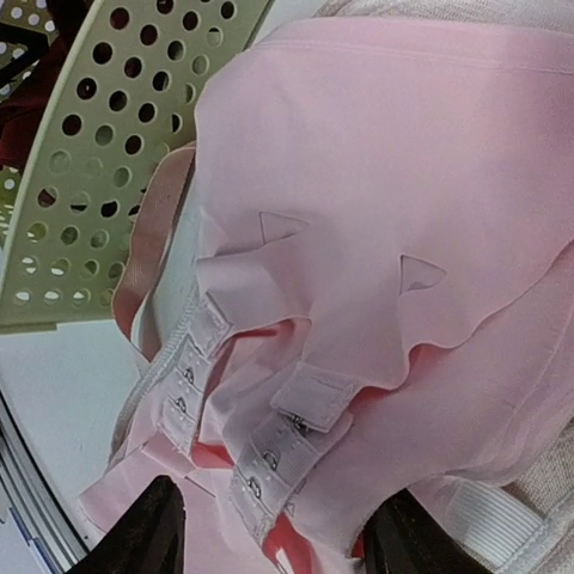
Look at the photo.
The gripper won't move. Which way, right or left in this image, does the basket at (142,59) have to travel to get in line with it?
Right
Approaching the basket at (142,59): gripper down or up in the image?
Up
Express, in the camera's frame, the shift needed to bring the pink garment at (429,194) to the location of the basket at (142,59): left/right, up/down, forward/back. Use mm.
Left 97 millimeters; up 64 millimeters; forward 31 millimeters
